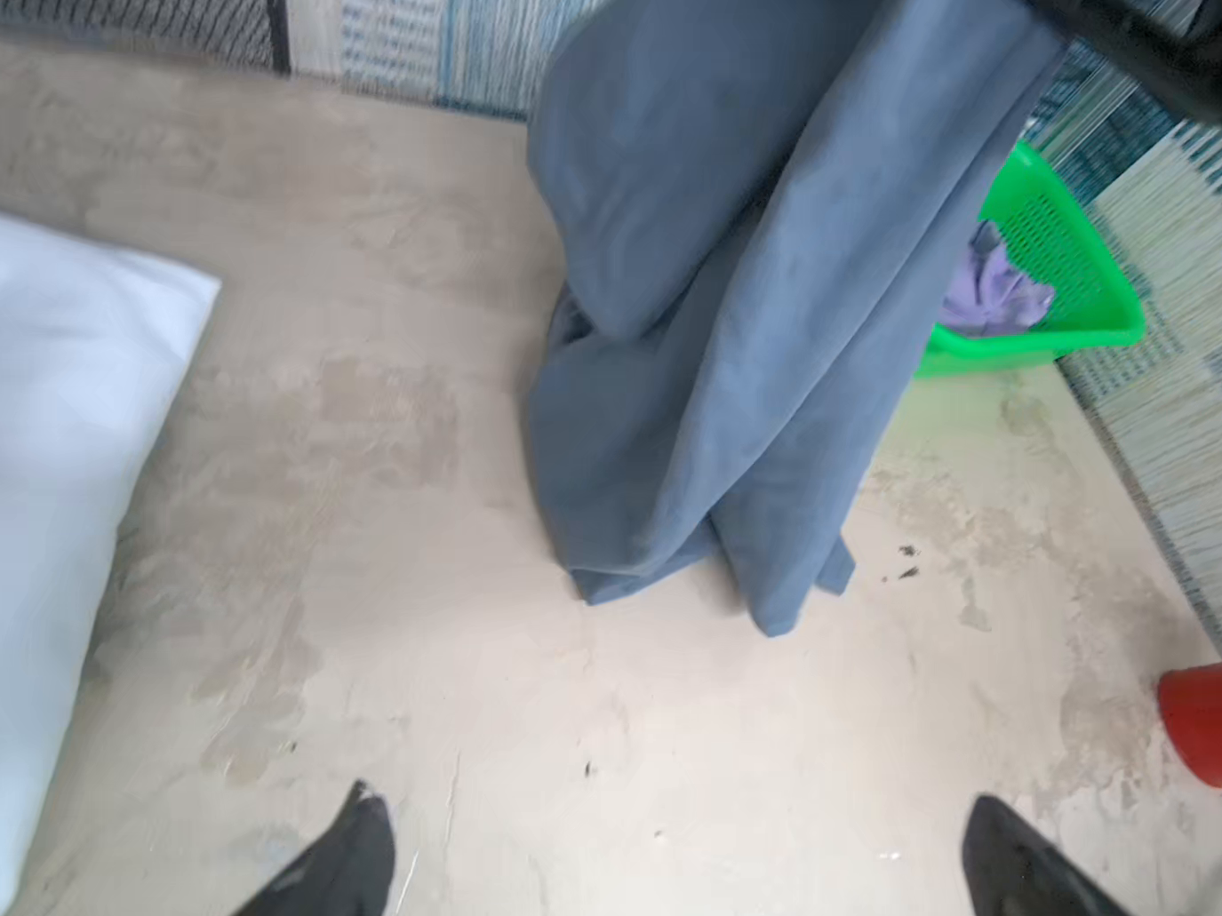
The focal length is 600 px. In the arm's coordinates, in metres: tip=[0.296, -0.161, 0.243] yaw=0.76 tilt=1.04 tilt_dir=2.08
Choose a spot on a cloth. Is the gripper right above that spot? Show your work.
Cloth: at (743, 282)
Going straight down, the gripper lands at: (476, 843)
Error right in the image ≈ 0.037 m
Error up in the image ≈ 0.154 m
Image right, in the arm's axes = (cos(yaw), sin(yaw)) = (cos(0.76), sin(0.76)) = (0.725, 0.689)
Image up, in the arm's axes = (-sin(yaw), cos(yaw)) = (-0.689, 0.725)
Move = error right × image right + error up × image up = 0.037 × (0.725, 0.689) + 0.154 × (-0.689, 0.725) = (-0.079, 0.137) m
Goal = tip + move = (0.296, -0.161) + (-0.079, 0.137) = (0.217, -0.024) m
Distance to move = √((-0.079)² + 0.137²) = 0.158 m
Lined up (within 0.02 m)? 0.158 ≥ 0.02, so no
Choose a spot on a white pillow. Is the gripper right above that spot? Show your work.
White pillow: at (27, 334)
Going straight down, the gripper lands at: (476, 843)
Error right in the image ≈ -0.209 m
Error up in the image ≈ 0.168 m
Image right, in the arm's axes = (cos(yaw), sin(yaw)) = (cos(0.76), sin(0.76)) = (0.725, 0.689)
Image up, in the arm's axes = (-sin(yaw), cos(yaw)) = (-0.689, 0.725)
Move = error right × image right + error up × image up = -0.209 × (0.725, 0.689) + 0.168 × (-0.689, 0.725) = (-0.267, -0.022) m
Goal = tip + move = (0.296, -0.161) + (-0.267, -0.022) = (0.029, -0.183) m
Distance to move = √((-0.267)² + (-0.022)²) = 0.268 m
Lined up (within 0.02 m)? 0.268 ≥ 0.02, so no
